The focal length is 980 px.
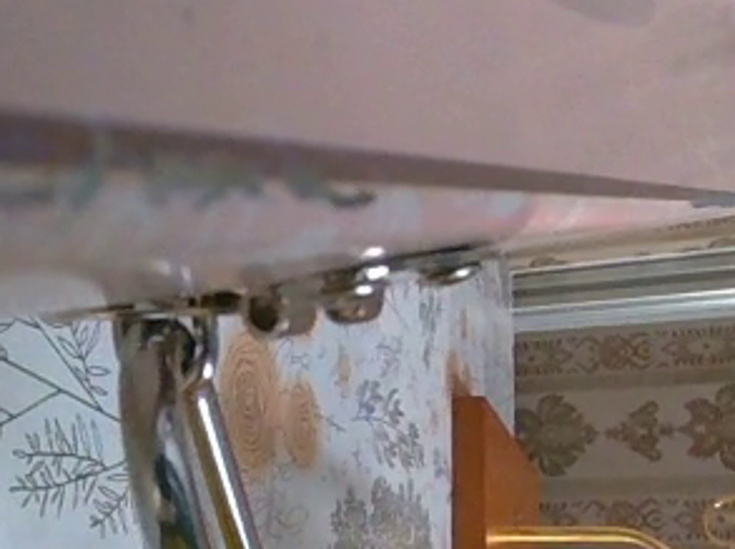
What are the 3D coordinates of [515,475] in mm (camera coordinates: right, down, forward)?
(93, 127, 616)

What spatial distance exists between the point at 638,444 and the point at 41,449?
663 mm

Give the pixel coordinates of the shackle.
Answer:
[204,547]

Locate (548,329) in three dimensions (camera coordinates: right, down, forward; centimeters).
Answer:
(15.1, 4.8, 83.9)

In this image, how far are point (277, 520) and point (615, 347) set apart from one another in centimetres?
57.7

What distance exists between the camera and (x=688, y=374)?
79.1 centimetres

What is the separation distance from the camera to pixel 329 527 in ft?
1.095

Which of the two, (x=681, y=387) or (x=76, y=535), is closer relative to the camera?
(x=76, y=535)

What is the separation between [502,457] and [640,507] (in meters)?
0.225

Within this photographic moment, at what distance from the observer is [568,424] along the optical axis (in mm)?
799

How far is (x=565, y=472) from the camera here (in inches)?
30.76

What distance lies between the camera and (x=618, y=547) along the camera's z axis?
744mm

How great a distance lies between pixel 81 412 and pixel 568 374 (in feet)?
2.178

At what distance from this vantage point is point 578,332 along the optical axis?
83.3 centimetres

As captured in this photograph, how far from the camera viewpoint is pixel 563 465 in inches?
30.91

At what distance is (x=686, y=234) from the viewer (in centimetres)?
77.9
